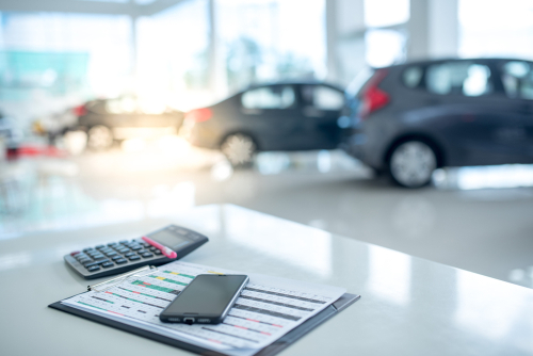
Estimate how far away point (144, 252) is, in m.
1.141
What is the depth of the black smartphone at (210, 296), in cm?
84.8
